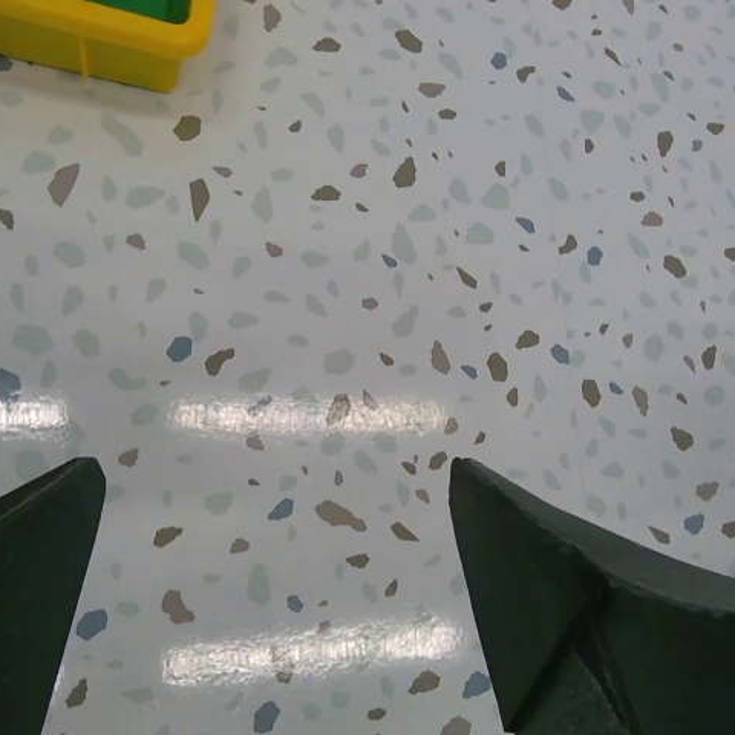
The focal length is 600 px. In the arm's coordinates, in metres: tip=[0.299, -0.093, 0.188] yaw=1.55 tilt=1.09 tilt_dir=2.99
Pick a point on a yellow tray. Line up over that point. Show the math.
Yellow tray: pixel (91, 39)
Where the gripper would land: (206, 492)
Gap right in the picture ≈ -0.073 m
Gap up in the picture ≈ 0.228 m
Picture right, in the arm's axes = (cos(yaw), sin(yaw)) = (cos(1.55), sin(1.55)) = (0.021, 1.000)
Picture up, in the arm's axes = (-sin(yaw), cos(yaw)) = (-1.000, 0.021)
Move = gap right × picture right + gap up × picture up = -0.073 × (0.021, 1.000) + 0.228 × (-1.000, 0.021) = (-0.230, -0.068) m
Goal = tip + move = (0.299, -0.093) + (-0.230, -0.068) = (0.069, -0.161) m
Length of the move = √((-0.230)² + (-0.068)²) = 0.240 m
Already lined up (within 0.02 m)? 0.240 ≥ 0.02, so no
